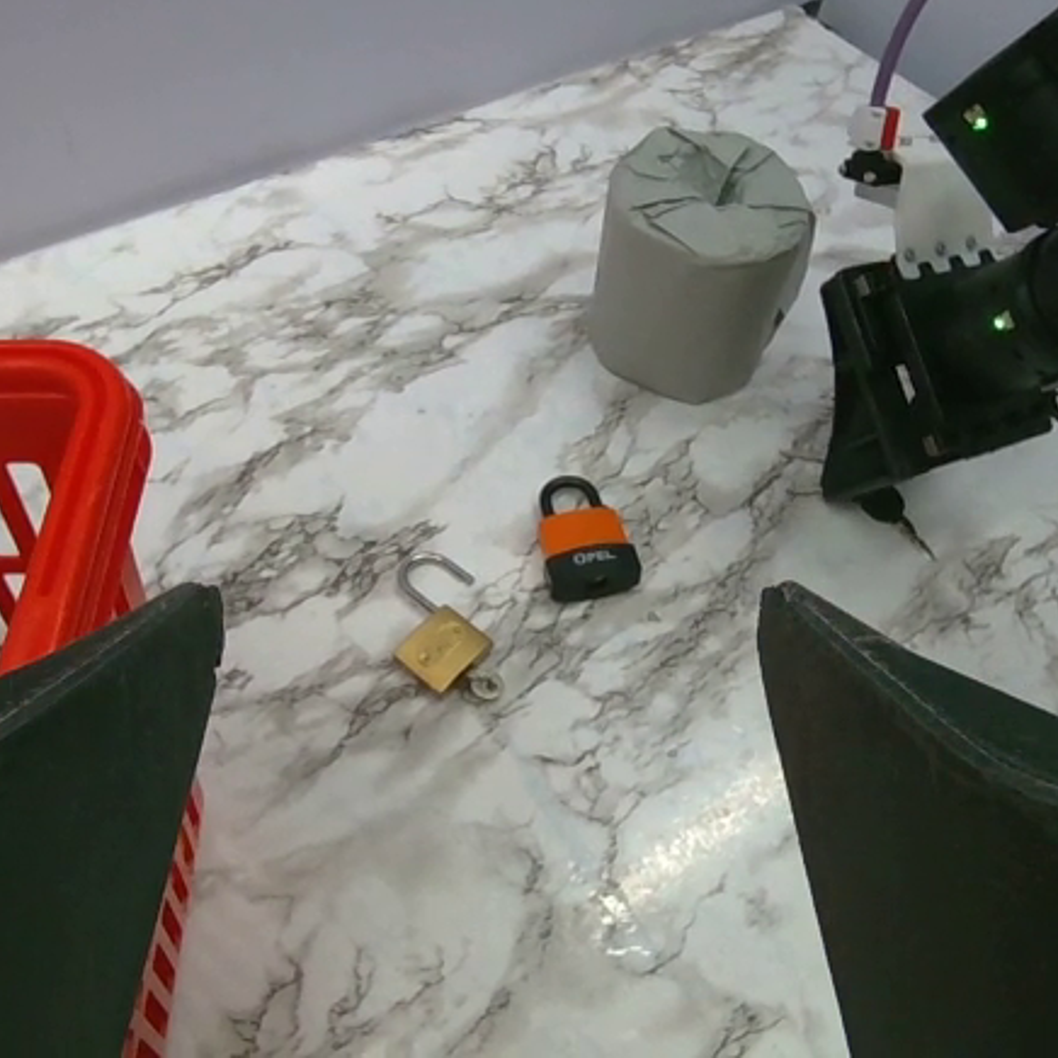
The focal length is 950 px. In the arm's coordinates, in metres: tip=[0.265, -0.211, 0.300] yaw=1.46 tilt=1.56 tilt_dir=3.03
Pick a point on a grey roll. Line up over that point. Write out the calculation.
Grey roll: at (707, 222)
Spot straight below the gripper: (486, 995)
Gap right in the image ~ 0.102 m
Gap up in the image ~ 0.324 m
Image right, in the arm's axes = (cos(yaw), sin(yaw)) = (cos(1.46), sin(1.46)) = (0.111, 0.994)
Image up, in the arm's axes = (-sin(yaw), cos(yaw)) = (-0.994, 0.111)
Move = gap right * image right + gap up * image up = 0.102 * (0.111, 0.994) + 0.324 * (-0.994, 0.111) = (-0.311, 0.137) m
Target = tip + move = (0.265, -0.211) + (-0.311, 0.137) = (-0.046, -0.074) m
Distance to move = sqrt((-0.311)**2 + 0.137**2) = 0.340 m
Lined up before the move (within 0.02 m)? 0.340 >= 0.02, so no
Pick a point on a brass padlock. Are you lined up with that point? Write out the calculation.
Brass padlock: at (442, 651)
Spot straight below the gripper: (486, 995)
Gap right in the image ~ -0.024 m
Gap up in the image ~ 0.143 m
Image right, in the arm's axes = (cos(yaw), sin(yaw)) = (cos(1.46), sin(1.46)) = (0.111, 0.994)
Image up, in the arm's axes = (-sin(yaw), cos(yaw)) = (-0.994, 0.111)
Move = gap right * image right + gap up * image up = -0.024 * (0.111, 0.994) + 0.143 * (-0.994, 0.111) = (-0.145, -0.008) m
Target = tip + move = (0.265, -0.211) + (-0.145, -0.008) = (0.120, -0.219) m
Distance to move = sqrt((-0.145)**2 + (-0.008)**2) = 0.145 m
Lined up (within 0.02 m)? 0.145 >= 0.02, so no
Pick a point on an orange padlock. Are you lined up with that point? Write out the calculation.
Orange padlock: at (588, 554)
Spot straight below the gripper: (486, 995)
Gap right in the image ~ 0.045 m
Gap up in the image ~ 0.189 m
Image right, in the arm's axes = (cos(yaw), sin(yaw)) = (cos(1.46), sin(1.46)) = (0.111, 0.994)
Image up, in the arm's axes = (-sin(yaw), cos(yaw)) = (-0.994, 0.111)
Move = gap right * image right + gap up * image up = 0.045 * (0.111, 0.994) + 0.189 * (-0.994, 0.111) = (-0.183, 0.066) m
Target = tip + move = (0.265, -0.211) + (-0.183, 0.066) = (0.082, -0.145) m
Distance to move = sqrt((-0.183)**2 + 0.066**2) = 0.195 m
Lined up (within 0.02 m)? 0.195 >= 0.02, so no
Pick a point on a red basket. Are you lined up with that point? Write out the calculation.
Red basket: at (23, 457)
Spot straight below the gripper: (486, 995)
Gap right in the image ~ -0.125 m
Gap up in the image ~ 0.086 m
Image right, in the arm's axes = (cos(yaw), sin(yaw)) = (cos(1.46), sin(1.46)) = (0.111, 0.994)
Image up, in the arm's axes = (-sin(yaw), cos(yaw)) = (-0.994, 0.111)
Move = gap right * image right + gap up * image up = -0.125 * (0.111, 0.994) + 0.086 * (-0.994, 0.111) = (-0.099, -0.115) m
Target = tip + move = (0.265, -0.211) + (-0.099, -0.115) = (0.166, -0.326) m
Distance to move = sqrt((-0.099)**2 + (-0.115)**2) = 0.152 m
Lined up (within 0.02 m)? 0.152 >= 0.02, so no
